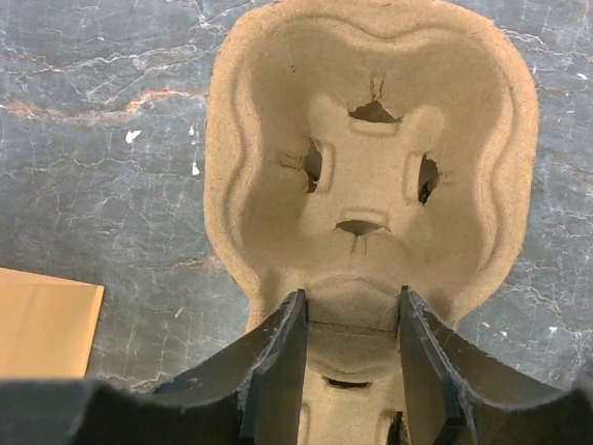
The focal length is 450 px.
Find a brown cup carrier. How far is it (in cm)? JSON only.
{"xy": [371, 130], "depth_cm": 18.1}
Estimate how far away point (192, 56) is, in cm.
27.9
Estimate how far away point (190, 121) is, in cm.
27.5
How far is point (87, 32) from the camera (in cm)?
28.8
